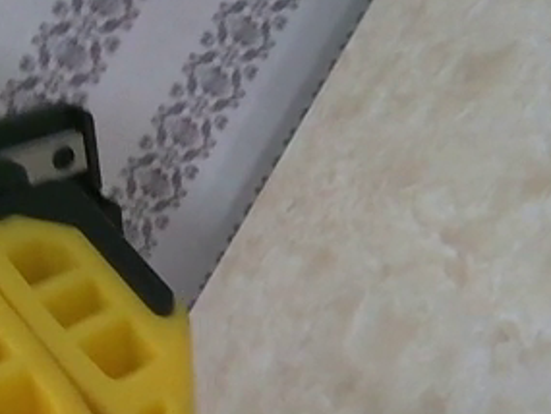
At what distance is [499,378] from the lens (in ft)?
1.266

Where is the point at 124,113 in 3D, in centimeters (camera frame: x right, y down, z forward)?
(-14.8, -9.0, 75.6)

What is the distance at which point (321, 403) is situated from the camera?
488mm

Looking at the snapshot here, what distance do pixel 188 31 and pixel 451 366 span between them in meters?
0.479

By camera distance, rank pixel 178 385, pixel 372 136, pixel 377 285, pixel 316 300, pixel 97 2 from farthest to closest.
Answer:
pixel 97 2 → pixel 372 136 → pixel 316 300 → pixel 377 285 → pixel 178 385

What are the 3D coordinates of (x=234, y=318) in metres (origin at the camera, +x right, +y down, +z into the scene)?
(-0.035, 0.095, 0.644)

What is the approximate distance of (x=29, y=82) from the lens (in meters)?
0.714

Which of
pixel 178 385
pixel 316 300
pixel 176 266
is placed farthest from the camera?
pixel 176 266

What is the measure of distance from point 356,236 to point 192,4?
0.336 metres

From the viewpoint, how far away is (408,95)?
24.15 inches

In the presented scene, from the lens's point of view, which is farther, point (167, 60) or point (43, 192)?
point (167, 60)

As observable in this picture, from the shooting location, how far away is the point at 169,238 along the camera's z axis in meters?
0.788

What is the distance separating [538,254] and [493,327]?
4.6 centimetres

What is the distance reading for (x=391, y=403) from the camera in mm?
438

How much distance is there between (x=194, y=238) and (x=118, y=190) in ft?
0.310

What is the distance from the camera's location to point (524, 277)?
1.351ft

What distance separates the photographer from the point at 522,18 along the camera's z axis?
0.546 meters

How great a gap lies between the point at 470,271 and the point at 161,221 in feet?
1.340

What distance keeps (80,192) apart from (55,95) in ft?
2.000

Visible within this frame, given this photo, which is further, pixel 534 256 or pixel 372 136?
pixel 372 136

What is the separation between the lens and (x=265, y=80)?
815mm

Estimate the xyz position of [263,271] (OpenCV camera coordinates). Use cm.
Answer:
(-1.0, 5.6, 64.7)

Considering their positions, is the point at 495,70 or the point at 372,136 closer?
the point at 495,70
